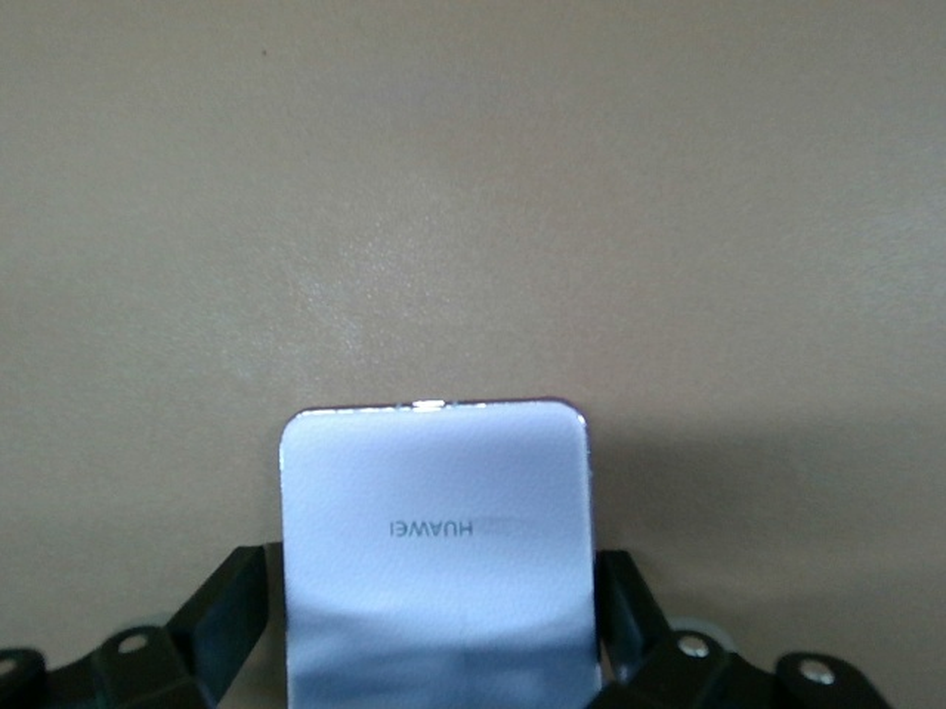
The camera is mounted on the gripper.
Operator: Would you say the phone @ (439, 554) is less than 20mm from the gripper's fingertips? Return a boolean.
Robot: false
